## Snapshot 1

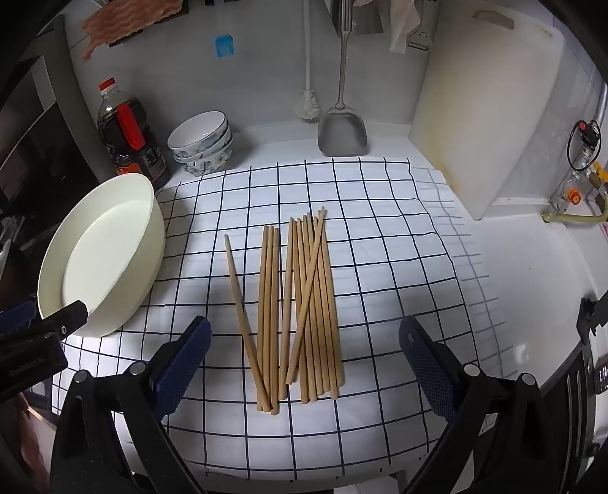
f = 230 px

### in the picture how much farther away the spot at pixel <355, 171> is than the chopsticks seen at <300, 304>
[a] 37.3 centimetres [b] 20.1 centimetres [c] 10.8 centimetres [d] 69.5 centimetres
c

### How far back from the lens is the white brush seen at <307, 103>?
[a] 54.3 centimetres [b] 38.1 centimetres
b

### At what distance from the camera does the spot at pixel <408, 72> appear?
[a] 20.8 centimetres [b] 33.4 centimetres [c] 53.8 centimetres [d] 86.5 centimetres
b

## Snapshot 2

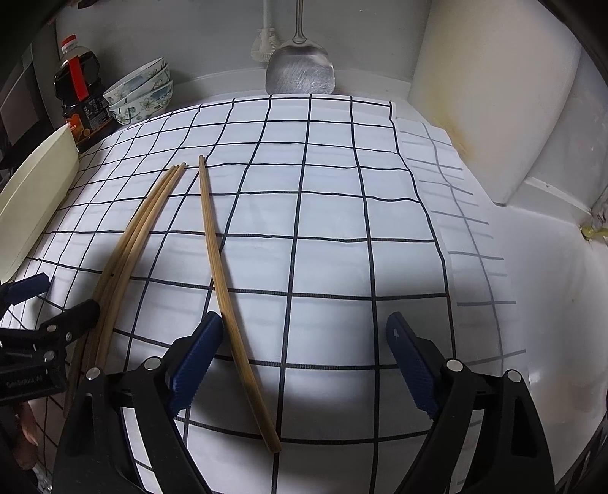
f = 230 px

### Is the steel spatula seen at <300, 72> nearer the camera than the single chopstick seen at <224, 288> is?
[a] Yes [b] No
b

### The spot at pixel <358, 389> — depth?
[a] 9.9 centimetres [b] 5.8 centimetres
a

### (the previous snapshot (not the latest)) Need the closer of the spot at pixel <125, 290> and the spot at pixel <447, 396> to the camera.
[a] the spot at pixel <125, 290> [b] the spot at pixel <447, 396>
b

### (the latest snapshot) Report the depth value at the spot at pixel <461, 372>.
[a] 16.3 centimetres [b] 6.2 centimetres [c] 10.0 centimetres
b

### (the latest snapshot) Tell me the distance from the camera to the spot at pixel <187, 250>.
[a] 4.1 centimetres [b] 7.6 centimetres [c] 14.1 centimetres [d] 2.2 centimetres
c

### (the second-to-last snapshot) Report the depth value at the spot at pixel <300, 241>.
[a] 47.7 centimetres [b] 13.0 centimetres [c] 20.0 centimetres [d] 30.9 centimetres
d

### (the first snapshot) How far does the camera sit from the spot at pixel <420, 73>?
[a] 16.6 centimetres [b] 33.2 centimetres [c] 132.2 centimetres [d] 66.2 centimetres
b

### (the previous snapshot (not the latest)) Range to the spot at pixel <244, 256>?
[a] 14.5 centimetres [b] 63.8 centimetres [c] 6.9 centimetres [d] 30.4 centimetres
d

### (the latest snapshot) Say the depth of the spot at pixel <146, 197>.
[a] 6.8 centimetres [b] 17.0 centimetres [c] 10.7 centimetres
b

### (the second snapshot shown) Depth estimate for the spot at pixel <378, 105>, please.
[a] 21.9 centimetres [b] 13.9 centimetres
a

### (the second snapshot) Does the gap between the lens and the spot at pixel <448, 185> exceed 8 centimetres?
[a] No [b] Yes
b

